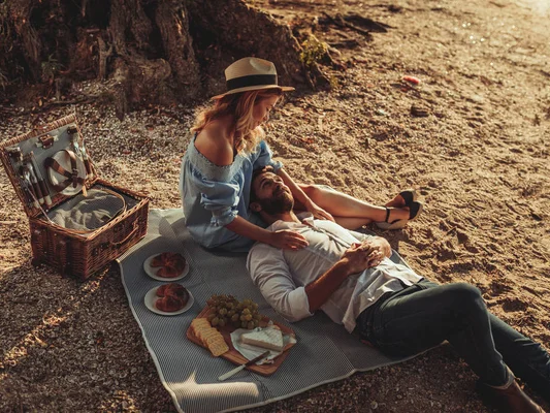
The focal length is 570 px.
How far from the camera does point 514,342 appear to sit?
3612mm

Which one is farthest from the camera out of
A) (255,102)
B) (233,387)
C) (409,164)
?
(409,164)

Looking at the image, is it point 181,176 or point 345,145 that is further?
point 345,145

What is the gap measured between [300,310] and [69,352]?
1.49m

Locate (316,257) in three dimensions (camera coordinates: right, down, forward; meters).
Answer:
(0.28, 0.35, 3.90)

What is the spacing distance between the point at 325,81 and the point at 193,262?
161 inches

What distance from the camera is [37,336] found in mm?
3715

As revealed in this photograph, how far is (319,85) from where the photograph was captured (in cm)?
767

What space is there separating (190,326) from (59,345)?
834 millimetres

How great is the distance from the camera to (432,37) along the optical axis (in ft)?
31.1

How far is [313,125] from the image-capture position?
6.85 metres

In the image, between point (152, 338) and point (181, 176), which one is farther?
point (181, 176)

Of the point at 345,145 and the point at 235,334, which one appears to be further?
the point at 345,145

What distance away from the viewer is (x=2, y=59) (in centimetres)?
654

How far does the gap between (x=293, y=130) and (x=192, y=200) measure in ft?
8.56

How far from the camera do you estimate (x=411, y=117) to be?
725 centimetres

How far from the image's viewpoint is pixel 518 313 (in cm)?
444

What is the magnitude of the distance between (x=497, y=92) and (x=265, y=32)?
3.41 meters

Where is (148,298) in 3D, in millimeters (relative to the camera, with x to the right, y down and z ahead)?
(-885, 644, 4005)

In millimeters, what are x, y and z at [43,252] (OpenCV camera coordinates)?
(-1662, 330, 4138)

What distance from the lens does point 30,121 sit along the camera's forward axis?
20.8 ft

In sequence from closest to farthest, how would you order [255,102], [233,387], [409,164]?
[233,387] < [255,102] < [409,164]

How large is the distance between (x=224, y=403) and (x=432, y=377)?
1.42 meters
